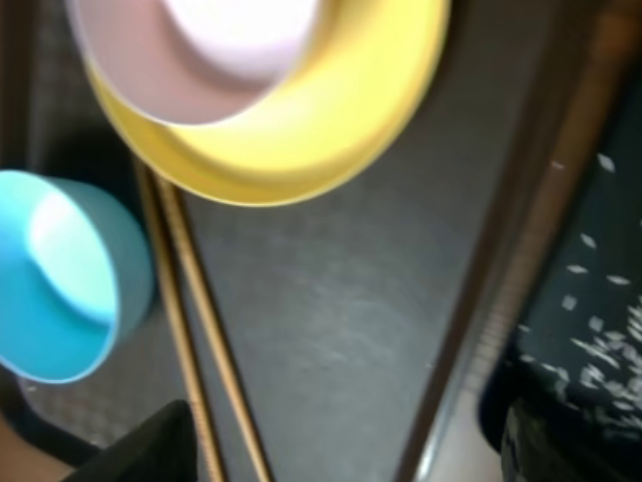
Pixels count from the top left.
**Is the point at x=419, y=460 nearer the camera than the point at x=600, y=270, or is it the reverse?**
The point at x=600, y=270.

**Is the point at x=508, y=199 nearer the camera than the point at x=149, y=257, or is it the reverse?**
The point at x=508, y=199.

**Distance of the point at x=419, y=460 relative to the point at x=322, y=437?**
5.7 centimetres.

